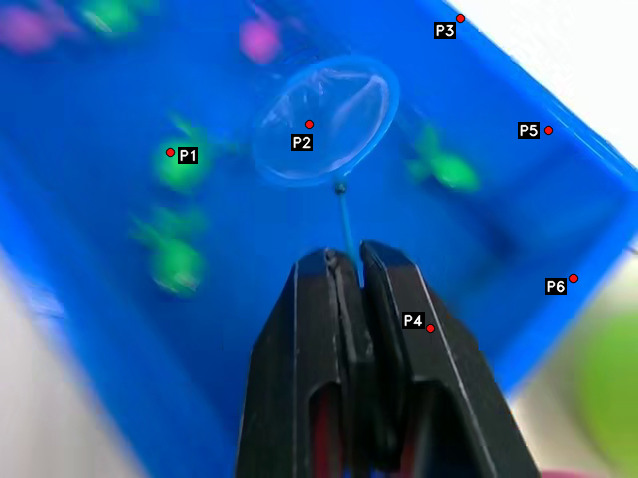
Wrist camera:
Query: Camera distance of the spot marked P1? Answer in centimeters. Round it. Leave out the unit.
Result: 18
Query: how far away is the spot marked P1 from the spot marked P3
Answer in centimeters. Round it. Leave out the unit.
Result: 14
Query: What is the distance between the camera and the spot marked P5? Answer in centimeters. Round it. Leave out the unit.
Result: 17
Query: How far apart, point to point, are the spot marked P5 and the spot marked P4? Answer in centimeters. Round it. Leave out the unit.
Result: 14
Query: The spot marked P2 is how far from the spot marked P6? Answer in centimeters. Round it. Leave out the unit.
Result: 13
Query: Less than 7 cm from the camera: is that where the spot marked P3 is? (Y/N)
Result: N
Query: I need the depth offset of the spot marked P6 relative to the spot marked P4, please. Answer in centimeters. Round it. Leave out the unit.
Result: 7
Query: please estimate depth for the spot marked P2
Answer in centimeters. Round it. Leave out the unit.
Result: 18
